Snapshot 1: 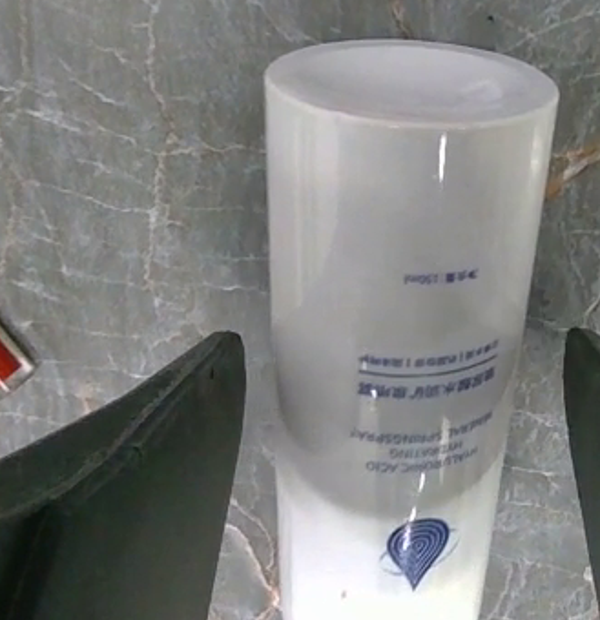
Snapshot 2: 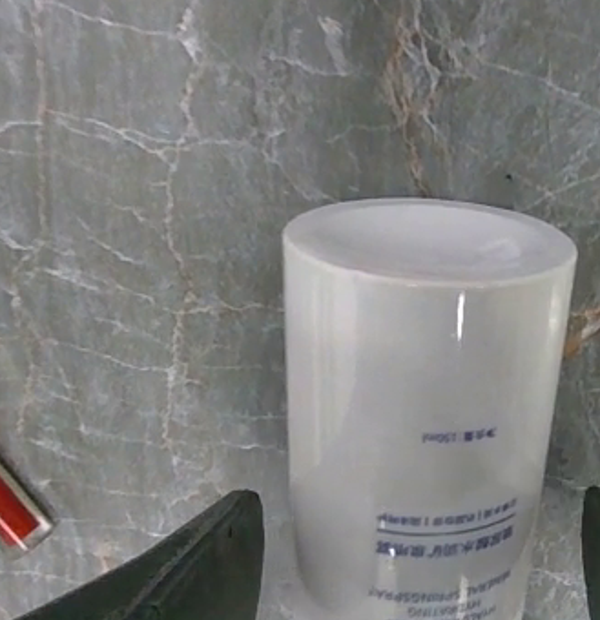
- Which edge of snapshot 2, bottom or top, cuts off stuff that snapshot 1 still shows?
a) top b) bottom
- b
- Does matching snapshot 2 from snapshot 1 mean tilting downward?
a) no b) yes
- a
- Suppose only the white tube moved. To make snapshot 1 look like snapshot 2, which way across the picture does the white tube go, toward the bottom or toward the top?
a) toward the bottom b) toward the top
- a
